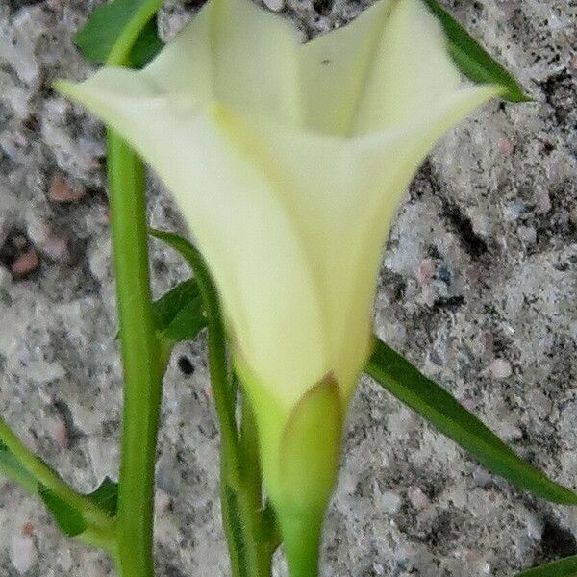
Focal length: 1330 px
Checking: how far is the leaf blade at (180, 313) from the green stem at (235, 449), in inches? Tell me briefly.
Looks like 0.5 inches.
